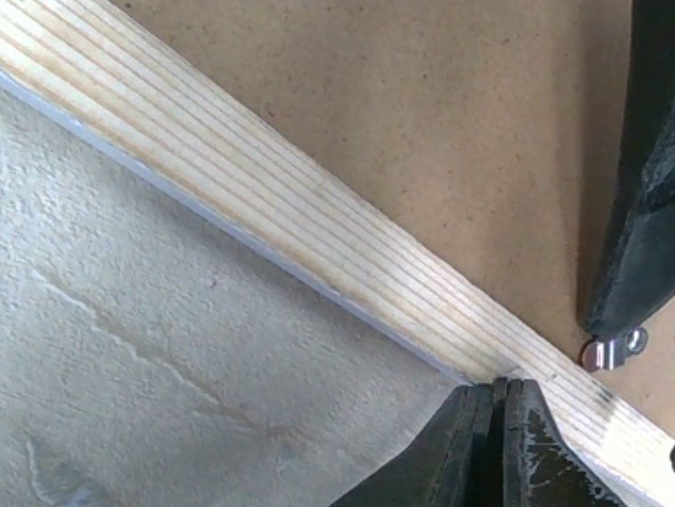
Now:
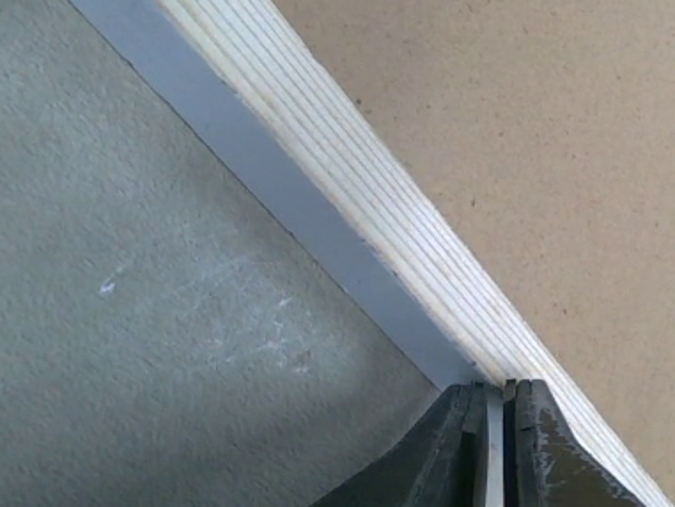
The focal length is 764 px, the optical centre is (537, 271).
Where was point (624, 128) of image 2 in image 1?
out of view
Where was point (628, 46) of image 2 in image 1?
out of view
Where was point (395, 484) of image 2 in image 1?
on the gripper
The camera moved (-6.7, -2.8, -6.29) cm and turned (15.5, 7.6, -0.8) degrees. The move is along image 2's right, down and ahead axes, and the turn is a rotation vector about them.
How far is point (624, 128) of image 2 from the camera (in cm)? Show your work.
In image 1: out of view, so can't triangulate
Depth by eye ≈ 19.4 cm
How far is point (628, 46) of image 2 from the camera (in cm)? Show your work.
In image 1: out of view, so can't triangulate
Depth by eye ≈ 19.5 cm
